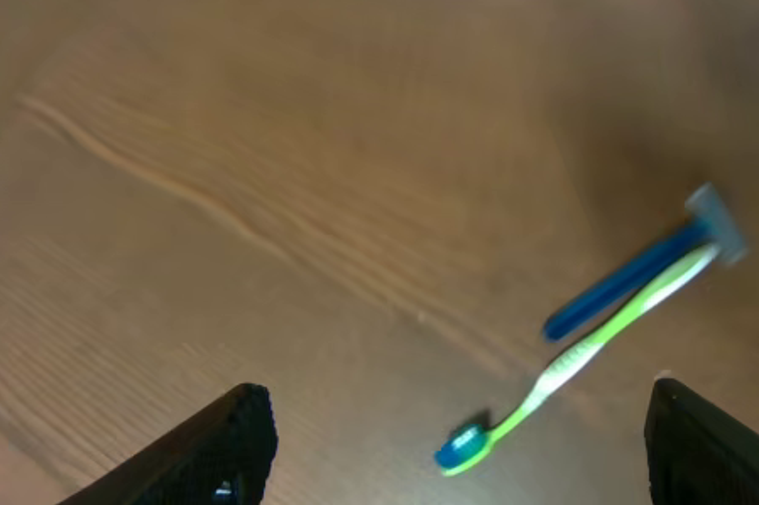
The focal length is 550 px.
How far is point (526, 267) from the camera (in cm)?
32.2
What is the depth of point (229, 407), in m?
0.083
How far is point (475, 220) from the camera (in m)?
0.337
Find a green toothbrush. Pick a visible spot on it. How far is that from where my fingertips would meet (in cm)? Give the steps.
Where the fingertips would meet: at (440, 410), depth ≈ 9.5 cm
Green toothbrush: at (472, 441), depth ≈ 28.9 cm
Ahead = object depth - fingertip depth = 28.9 - 9.5 = 19.4 cm
Right of the fingertips ≈ 1.5 cm
Down from the fingertips ≈ 8.5 cm
Total distance = √(ahead² + right² + down²) = √(19.4² + 1.5² + 8.5²) = 21.2 cm
